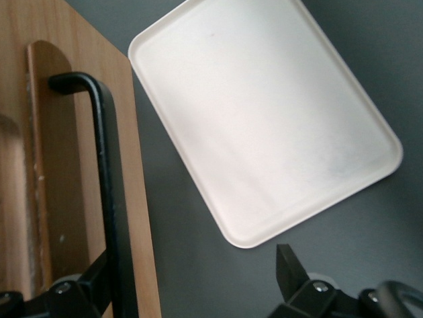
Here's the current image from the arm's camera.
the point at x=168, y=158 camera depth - 41 cm
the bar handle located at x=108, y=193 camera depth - 13 cm
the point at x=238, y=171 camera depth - 38 cm
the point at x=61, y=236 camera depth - 14 cm
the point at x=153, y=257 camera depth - 23 cm
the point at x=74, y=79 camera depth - 14 cm
